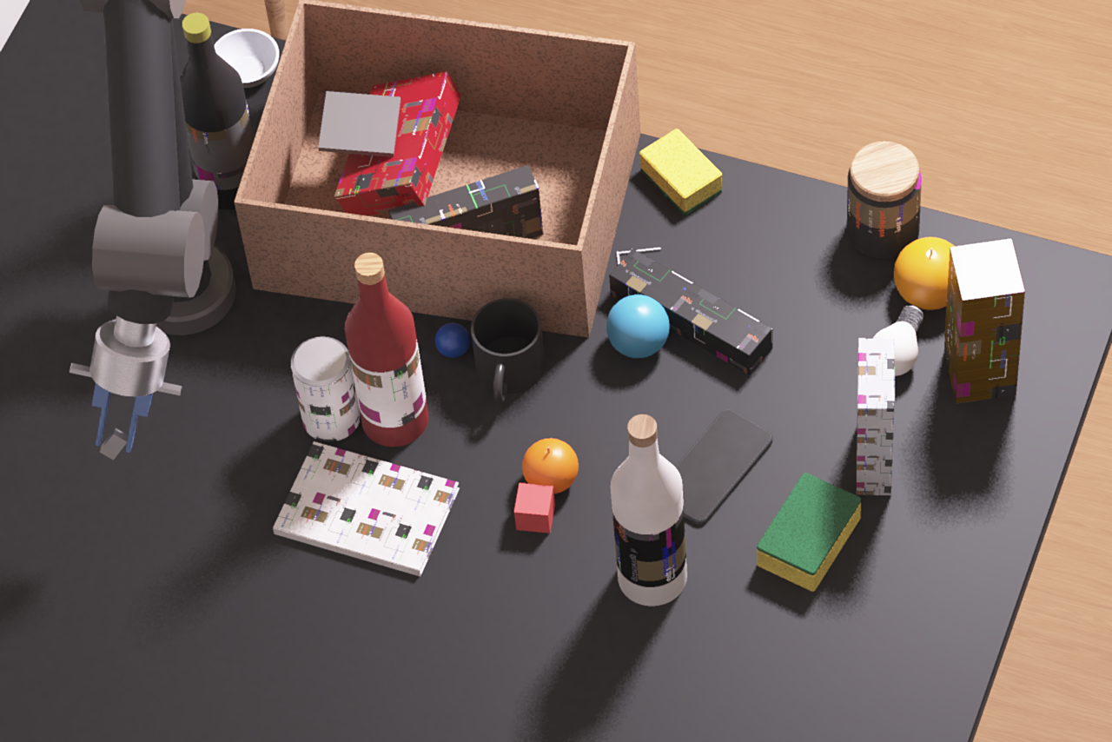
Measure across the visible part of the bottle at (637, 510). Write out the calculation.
Real size ≈ 7.4 cm
Endpoints: (612, 512), (683, 508)
Size in the image = √((683 - 612)² + (512 - 508)²) = 71 px
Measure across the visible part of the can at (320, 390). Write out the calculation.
Real size ≈ 6.4 cm
Endpoints: (297, 395), (353, 383)
Size in the image = √((353 - 297)² + (395 - 383)²) = 57 px
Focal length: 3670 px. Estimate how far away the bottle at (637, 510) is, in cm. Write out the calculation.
Distance = focal length × real size / size in the image = 3670 × 7.4 / 71 = 382.5 cm
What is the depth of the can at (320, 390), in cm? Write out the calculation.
Distance = focal length × real size / size in the image = 3670 × 6.4 / 57 = 412.1 cm
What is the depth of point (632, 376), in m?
4.173
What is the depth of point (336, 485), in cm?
409.9
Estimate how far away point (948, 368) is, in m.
4.152
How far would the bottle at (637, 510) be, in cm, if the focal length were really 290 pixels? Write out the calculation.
Distance = focal length × real size / size in the image = 290 × 7.4 / 71 = 30.2 cm
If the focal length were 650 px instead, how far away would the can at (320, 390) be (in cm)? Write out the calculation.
Distance = focal length × real size / size in the image = 650 × 6.4 / 57 = 73.0 cm
